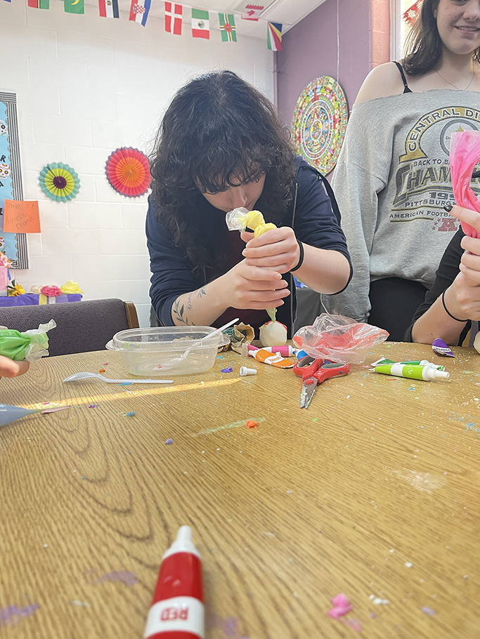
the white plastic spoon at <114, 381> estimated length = 146 millimetres.
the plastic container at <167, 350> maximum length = 177 millimetres.
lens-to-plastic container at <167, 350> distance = 887 millimetres.
